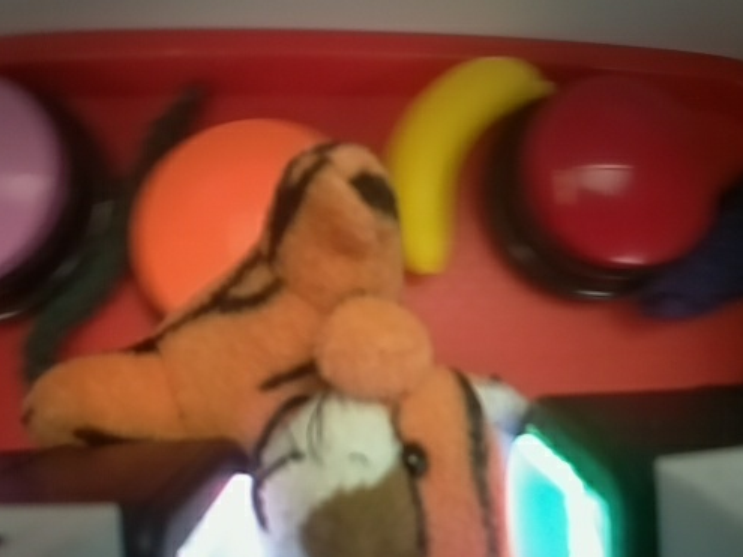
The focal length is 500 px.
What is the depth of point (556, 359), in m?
0.185
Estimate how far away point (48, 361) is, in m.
0.157
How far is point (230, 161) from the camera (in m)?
0.145
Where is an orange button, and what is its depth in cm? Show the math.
Position in the image: (200, 209)
Edges: (146, 293), (262, 119)
Apparent size = √((262 - 146)² + (293 - 119)²) = 209 px
Actual size ≈ 6.2 cm
Distance from the camera = focal length · actual size / apparent size = 500 · 6.2 / 209 = 14.8 cm
